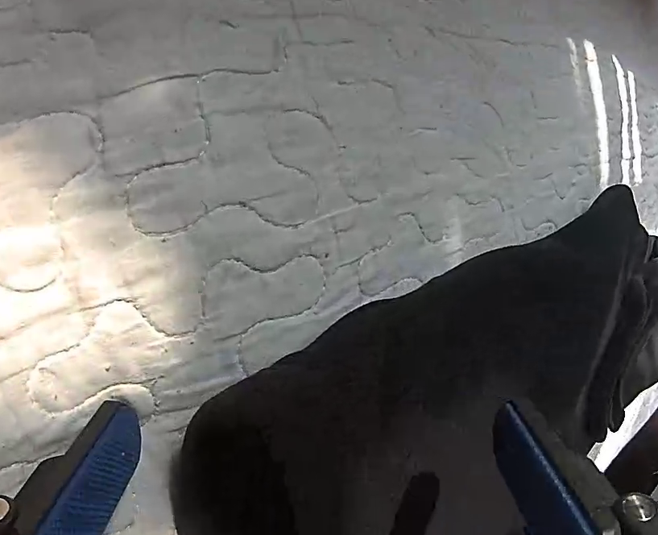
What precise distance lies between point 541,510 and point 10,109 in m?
0.125

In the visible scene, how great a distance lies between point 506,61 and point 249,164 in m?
0.130

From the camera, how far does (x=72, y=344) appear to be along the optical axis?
0.083m

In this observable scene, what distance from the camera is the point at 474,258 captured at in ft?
0.522

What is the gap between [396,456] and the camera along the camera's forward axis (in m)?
0.119

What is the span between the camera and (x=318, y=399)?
0.369 feet

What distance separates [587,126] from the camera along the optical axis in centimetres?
23.0

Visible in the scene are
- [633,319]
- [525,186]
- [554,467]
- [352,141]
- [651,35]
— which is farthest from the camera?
[651,35]

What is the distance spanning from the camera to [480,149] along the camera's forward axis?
16.6cm

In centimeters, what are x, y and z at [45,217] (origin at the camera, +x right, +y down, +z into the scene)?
(-5.2, -0.9, 8.0)

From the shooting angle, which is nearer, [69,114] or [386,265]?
[69,114]

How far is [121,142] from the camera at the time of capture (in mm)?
90

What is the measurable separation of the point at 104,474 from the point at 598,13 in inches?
14.39

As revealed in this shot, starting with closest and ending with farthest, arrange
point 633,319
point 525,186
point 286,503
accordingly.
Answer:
point 286,503
point 525,186
point 633,319

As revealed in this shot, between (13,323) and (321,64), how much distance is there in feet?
0.312

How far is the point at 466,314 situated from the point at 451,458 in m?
0.043

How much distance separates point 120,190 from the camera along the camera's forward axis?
0.294 ft

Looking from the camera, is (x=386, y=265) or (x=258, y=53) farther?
(x=386, y=265)

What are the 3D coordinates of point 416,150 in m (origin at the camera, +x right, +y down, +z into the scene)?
(0.026, -0.035, 0.144)

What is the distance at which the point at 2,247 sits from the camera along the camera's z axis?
75 mm

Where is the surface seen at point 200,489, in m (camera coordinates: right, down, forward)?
(-0.028, 0.048, 0.097)

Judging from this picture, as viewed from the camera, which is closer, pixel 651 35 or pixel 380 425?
pixel 380 425

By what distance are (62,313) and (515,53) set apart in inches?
7.55
